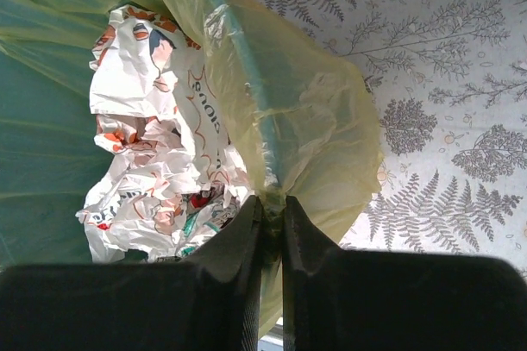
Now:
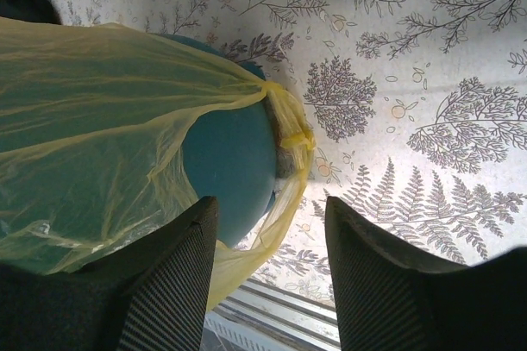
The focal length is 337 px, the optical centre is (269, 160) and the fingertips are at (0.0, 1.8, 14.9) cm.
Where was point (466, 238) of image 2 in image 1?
[481, 226]
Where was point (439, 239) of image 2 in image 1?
[462, 228]
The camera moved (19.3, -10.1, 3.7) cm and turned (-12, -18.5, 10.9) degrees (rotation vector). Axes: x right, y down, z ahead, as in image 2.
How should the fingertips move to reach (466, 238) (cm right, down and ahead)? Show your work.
In image 1: (481, 226)
Lens distortion: small
Corrected for the turn = (481, 226) rotated by (12, 18.5, -10.9) degrees = (682, 97)
Disparity in x = 682 - 466 = 216 px
Pixels from centre = 682 - 269 = 413 px
Depth = (focal length × move right - pixels from centre × move ahead) / disparity = (337 × 19.3 - 413 × 3.7) / 216 = (6504.1 - 1528.1) / 216 = 4976 / 216 = 23.0 cm
Right of the camera ≈ 13.6 cm
Down from the camera ≈ 5.4 cm
Offset = (right, down, depth) - fingertips = (13.6, 5.4, 23.0) - (0.0, 1.8, 14.9) = (13.6, 3.6, 8.1) cm
Between the fingers? no
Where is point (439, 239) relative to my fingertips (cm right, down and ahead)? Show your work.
In image 1: (462, 228)
Lens distortion: small
Corrected for the turn = (462, 228) rotated by (12, 18.5, -10.9) degrees = (649, 105)
Disparity in x = 649 - 439 = 210 px
Pixels from centre = 649 - 269 = 380 px
Depth = (focal length × move right - pixels from centre × move ahead) / disparity = (337 × 19.3 - 380 × 3.7) / 210 = (6504.1 - 1406) / 210 = 5098.1 / 210 = 24.3 cm
Right of the camera ≈ 12.5 cm
Down from the camera ≈ 5.8 cm
Offset = (right, down, depth) - fingertips = (12.5, 5.8, 24.3) - (0.0, 1.8, 14.9) = (12.5, 4.0, 9.4) cm
Between the fingers? no
